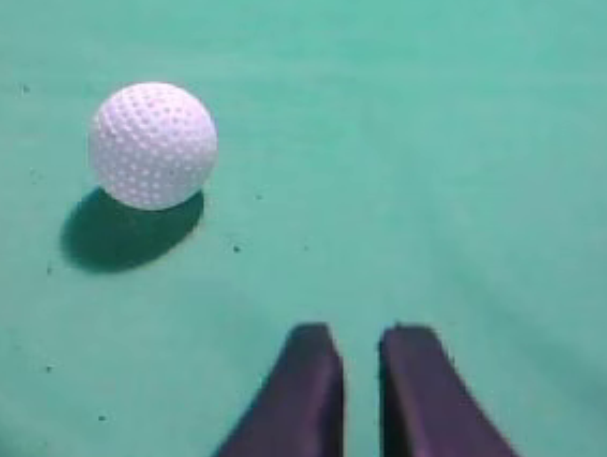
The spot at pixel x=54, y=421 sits 289 mm from the camera.
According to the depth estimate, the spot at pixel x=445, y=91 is 384 mm from the camera.
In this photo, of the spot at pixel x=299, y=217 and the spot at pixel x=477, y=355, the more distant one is the spot at pixel x=299, y=217.
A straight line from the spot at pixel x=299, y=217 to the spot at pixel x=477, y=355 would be 77 mm long.
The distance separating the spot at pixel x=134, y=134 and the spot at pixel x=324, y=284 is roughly 73 mm.
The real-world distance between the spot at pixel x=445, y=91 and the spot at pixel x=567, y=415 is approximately 145 mm.
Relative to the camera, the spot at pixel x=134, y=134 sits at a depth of 319 mm.
